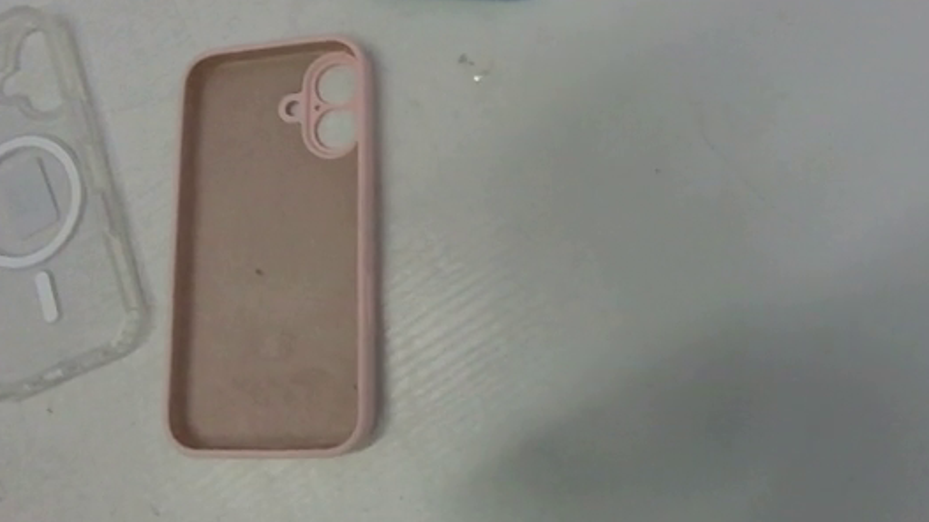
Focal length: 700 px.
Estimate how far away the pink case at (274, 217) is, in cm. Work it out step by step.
Physical span ≈ 14.3 cm
Edges: (269, 455), (278, 46)
Apparent span = √((278 − 269)² + (455 − 46)²) = 409 px
Depth = focal length × physical span / apparent span = 700 × 14.3 / 409 = 24.5 cm
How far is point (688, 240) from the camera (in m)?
0.217
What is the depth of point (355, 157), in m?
0.237
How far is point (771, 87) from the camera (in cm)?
21.3
